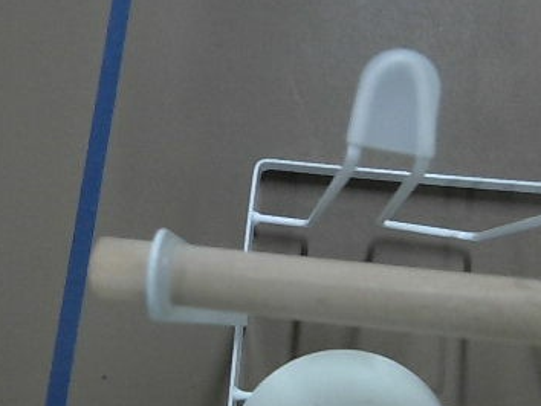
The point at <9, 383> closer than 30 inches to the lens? Yes
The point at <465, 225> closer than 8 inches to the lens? No
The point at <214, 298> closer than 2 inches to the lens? No
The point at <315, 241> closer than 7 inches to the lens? No
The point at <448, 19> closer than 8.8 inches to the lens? No
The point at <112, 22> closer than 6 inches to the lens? No
